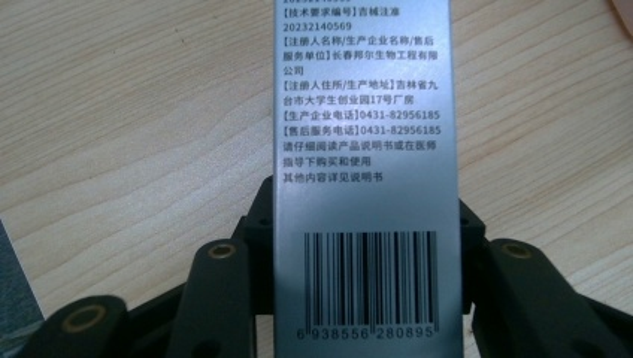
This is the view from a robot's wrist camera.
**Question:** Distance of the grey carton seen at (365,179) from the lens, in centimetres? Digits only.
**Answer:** 7.1

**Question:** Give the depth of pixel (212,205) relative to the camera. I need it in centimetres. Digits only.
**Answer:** 14.8

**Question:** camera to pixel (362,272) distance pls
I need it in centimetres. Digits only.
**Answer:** 6.9

